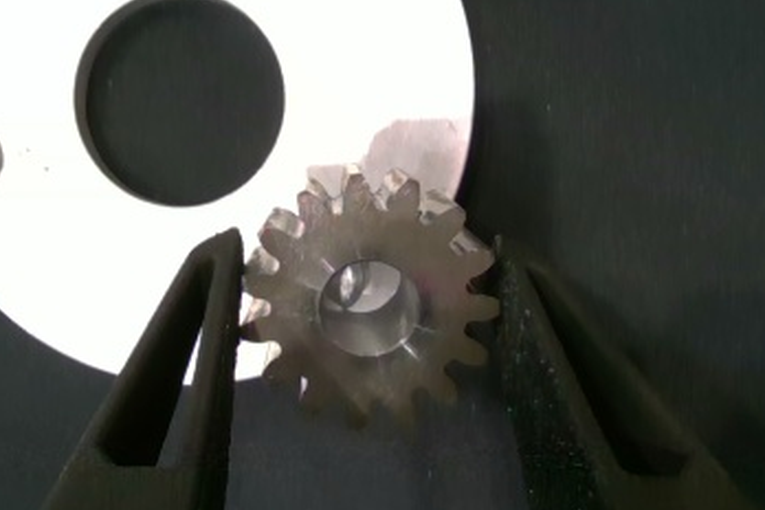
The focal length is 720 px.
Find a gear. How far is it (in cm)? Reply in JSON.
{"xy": [366, 264], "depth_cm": 11.6}
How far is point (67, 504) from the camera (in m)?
0.072
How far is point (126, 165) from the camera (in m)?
0.175
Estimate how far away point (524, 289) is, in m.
0.104
